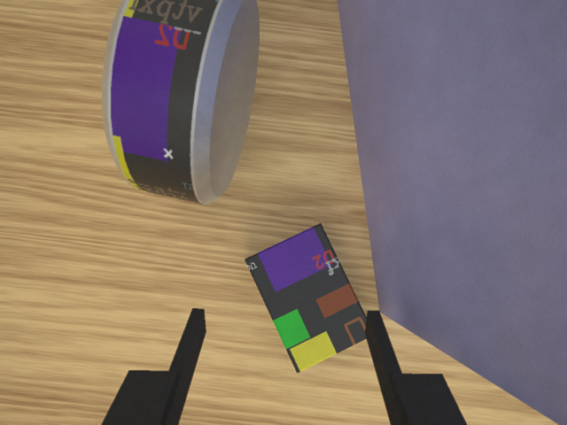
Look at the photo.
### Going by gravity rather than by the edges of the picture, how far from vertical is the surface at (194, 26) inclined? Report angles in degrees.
~81 deg

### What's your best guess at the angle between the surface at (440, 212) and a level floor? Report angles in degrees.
~90 deg

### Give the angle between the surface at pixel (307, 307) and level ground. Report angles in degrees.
~0 deg

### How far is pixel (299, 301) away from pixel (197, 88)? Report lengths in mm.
~104 millimetres

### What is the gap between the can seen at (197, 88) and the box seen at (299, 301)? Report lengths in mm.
~31 millimetres

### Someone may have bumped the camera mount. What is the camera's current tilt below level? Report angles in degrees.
~84 deg

